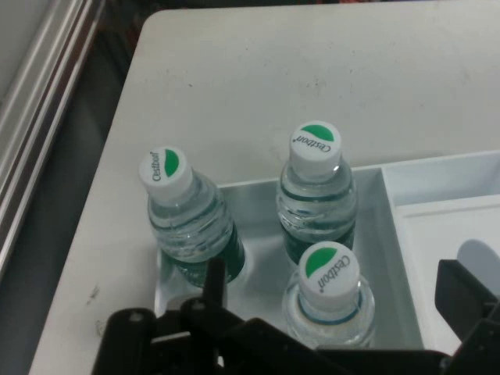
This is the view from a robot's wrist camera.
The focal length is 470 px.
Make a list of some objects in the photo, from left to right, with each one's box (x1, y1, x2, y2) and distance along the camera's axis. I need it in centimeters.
1. clear plastic water bottle: [139, 147, 245, 287], 32.8 cm
2. white plastic tray: [155, 152, 500, 354], 37.3 cm
3. clear plastic water bottle: [277, 121, 357, 264], 31.9 cm
4. clear plastic water bottle: [283, 241, 375, 348], 24.5 cm

